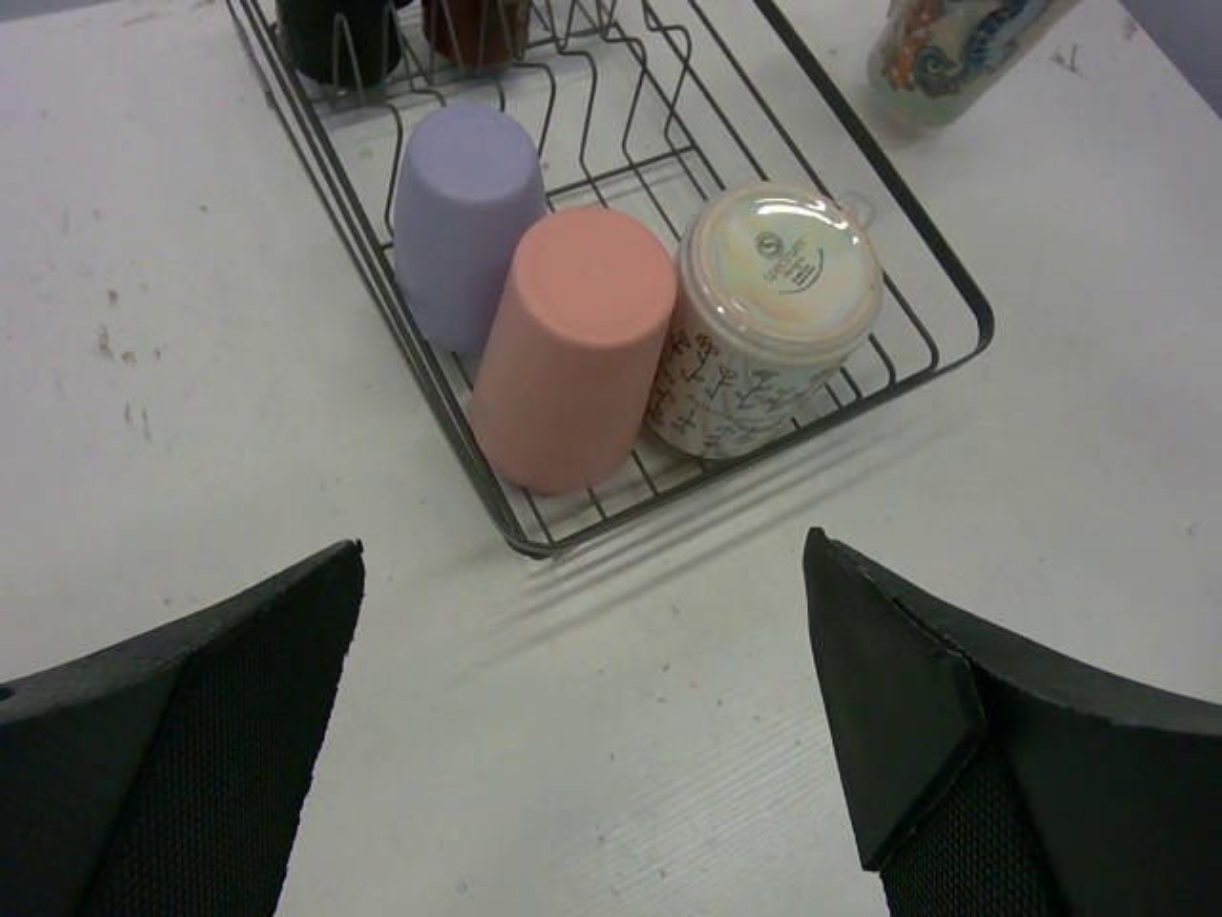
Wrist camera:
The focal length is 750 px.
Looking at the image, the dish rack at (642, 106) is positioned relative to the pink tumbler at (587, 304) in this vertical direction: up.
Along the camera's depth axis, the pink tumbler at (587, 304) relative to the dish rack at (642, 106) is closer.
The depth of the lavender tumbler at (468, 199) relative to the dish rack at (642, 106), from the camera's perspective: closer.
